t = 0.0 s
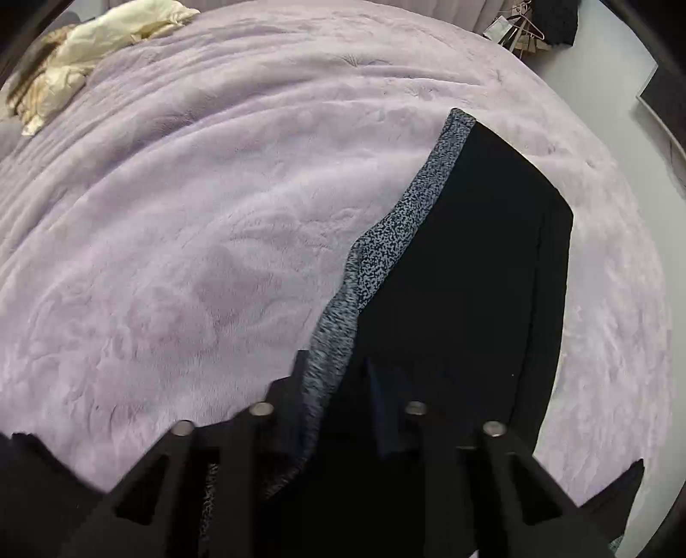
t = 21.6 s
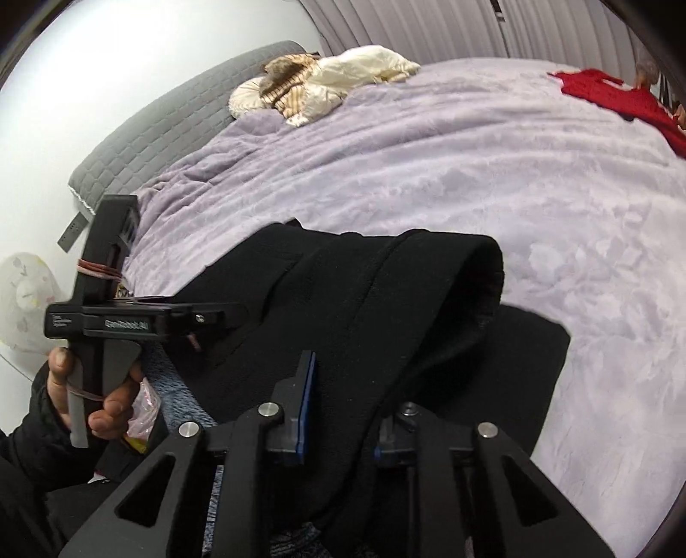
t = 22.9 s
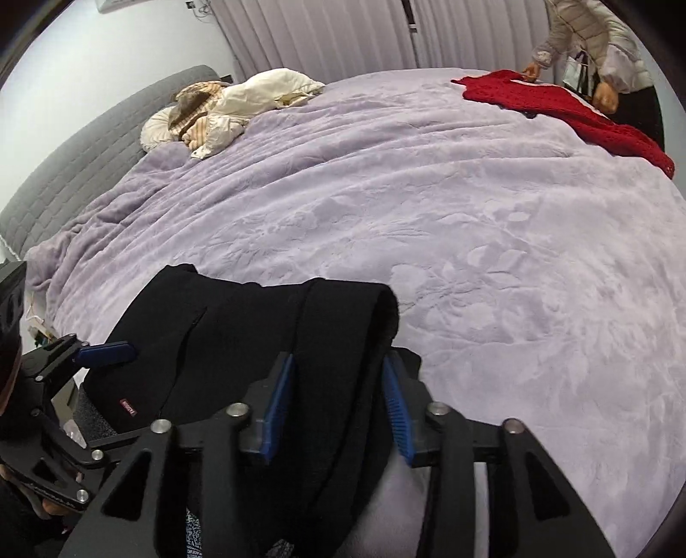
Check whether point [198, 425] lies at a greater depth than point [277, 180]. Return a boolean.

false

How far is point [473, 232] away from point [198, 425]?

24.7 centimetres

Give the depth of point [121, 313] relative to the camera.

30.6 centimetres

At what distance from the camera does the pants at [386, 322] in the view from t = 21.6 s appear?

10.9 centimetres

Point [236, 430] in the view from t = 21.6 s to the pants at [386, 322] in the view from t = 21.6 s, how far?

7.2 centimetres

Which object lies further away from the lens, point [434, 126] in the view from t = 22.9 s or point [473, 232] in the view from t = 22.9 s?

point [434, 126] in the view from t = 22.9 s

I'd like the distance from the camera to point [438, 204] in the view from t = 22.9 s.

25.2 centimetres

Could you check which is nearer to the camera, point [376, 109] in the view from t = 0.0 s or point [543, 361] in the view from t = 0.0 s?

point [543, 361] in the view from t = 0.0 s

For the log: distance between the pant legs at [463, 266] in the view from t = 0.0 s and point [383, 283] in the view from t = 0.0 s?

5.0 centimetres

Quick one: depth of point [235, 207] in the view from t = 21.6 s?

46.4 centimetres

